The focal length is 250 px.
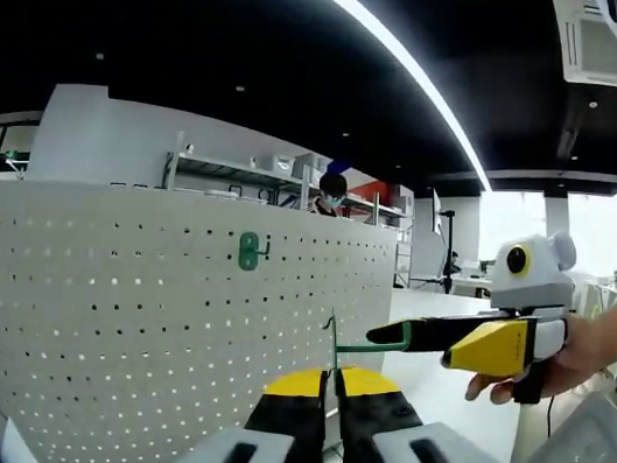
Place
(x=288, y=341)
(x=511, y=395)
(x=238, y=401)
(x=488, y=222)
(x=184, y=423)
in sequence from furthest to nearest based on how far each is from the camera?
(x=488, y=222), (x=288, y=341), (x=238, y=401), (x=184, y=423), (x=511, y=395)

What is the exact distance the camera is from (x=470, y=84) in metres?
2.02

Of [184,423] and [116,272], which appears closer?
[116,272]

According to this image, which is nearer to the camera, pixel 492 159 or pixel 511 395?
pixel 511 395

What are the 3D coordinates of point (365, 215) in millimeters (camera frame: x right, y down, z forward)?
(930, -274, 3969)

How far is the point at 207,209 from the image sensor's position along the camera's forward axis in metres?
0.25

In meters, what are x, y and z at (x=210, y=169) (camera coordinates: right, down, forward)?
(-1.024, -0.655, 2.386)

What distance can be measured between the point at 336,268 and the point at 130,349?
1.024ft

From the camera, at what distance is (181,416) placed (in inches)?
8.05

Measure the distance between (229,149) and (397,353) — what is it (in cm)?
284.9

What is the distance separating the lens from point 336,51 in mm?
1908

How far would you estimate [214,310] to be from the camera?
0.825ft

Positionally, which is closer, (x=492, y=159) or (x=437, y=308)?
(x=437, y=308)

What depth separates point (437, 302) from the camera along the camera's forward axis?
1462mm

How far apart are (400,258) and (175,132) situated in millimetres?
4092

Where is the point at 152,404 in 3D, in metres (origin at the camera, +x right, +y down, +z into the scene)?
(-0.183, 0.186, 0.185)

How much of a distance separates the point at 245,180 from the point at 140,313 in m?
2.79

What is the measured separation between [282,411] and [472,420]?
19.78 inches

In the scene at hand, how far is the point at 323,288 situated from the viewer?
0.37 metres

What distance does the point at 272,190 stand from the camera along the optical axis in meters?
3.22

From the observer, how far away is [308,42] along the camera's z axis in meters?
1.80

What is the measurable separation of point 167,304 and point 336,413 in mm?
382

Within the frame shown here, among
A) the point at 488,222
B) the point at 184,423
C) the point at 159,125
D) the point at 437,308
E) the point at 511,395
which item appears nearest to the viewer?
the point at 511,395
